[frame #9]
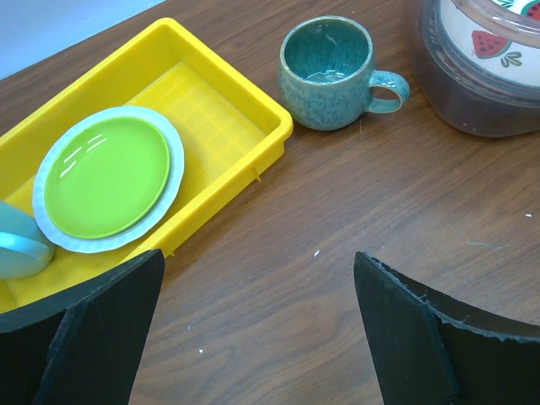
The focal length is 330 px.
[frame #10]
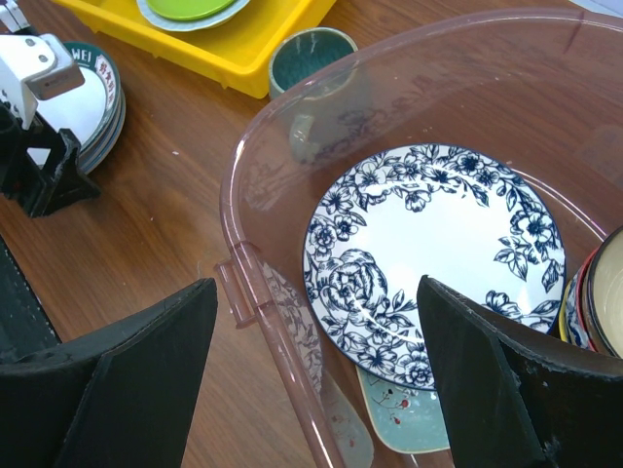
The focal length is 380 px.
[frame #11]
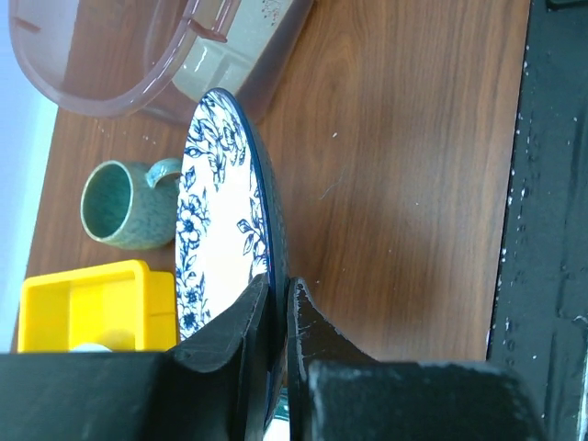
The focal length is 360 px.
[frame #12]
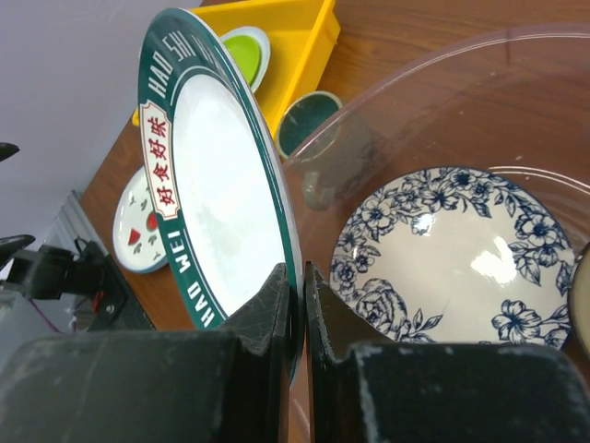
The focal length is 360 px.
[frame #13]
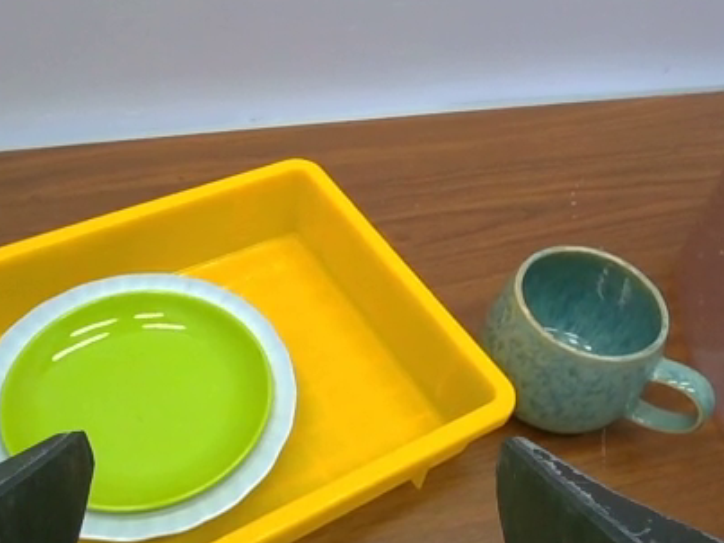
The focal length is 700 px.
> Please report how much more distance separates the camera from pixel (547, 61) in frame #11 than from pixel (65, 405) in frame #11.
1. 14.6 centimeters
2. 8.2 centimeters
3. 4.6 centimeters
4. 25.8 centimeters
4.
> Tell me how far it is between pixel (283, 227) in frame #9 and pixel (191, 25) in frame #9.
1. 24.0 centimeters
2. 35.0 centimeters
2.
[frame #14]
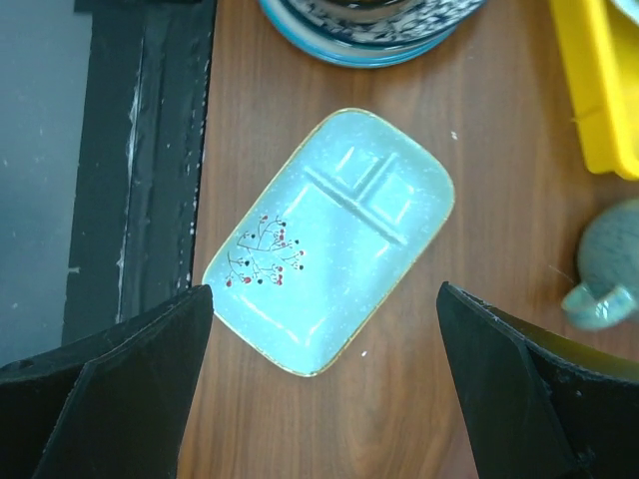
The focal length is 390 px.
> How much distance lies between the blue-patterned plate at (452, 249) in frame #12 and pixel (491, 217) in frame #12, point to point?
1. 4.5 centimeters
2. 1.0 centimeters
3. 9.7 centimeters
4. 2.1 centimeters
1.
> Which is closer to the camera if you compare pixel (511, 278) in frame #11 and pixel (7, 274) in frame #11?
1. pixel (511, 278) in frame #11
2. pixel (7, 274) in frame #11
1.
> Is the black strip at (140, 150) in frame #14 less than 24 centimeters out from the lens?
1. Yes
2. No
2.
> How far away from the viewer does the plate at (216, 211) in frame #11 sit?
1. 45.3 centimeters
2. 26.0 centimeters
2.
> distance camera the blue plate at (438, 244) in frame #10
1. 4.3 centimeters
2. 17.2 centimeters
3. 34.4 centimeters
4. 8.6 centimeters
3.
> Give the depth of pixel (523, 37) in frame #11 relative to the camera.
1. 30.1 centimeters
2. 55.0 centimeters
1.
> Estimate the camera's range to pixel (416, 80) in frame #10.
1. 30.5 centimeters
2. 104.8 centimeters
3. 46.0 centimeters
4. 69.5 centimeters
1.
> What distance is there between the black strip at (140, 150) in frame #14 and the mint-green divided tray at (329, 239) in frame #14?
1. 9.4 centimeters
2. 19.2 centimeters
2.
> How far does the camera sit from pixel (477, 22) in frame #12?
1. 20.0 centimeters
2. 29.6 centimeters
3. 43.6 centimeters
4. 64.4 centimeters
3.
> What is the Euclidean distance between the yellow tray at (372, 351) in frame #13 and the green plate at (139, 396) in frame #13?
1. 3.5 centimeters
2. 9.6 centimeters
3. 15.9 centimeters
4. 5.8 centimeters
3.
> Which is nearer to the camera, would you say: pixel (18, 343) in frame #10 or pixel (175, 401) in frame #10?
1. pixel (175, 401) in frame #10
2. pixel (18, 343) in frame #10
1.
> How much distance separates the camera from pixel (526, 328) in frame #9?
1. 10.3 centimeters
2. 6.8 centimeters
2.
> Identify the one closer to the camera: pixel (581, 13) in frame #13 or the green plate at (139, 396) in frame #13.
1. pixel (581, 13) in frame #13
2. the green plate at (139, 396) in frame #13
2.
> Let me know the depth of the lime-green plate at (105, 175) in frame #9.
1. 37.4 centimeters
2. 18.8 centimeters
1.
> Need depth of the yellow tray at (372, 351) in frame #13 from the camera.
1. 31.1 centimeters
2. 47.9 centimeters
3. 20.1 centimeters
2.
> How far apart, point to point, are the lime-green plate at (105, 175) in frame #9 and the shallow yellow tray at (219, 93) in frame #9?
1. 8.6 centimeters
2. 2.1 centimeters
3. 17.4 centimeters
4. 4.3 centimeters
3.
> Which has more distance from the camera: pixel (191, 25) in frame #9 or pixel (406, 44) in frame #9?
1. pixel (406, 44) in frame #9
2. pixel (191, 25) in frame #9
2.
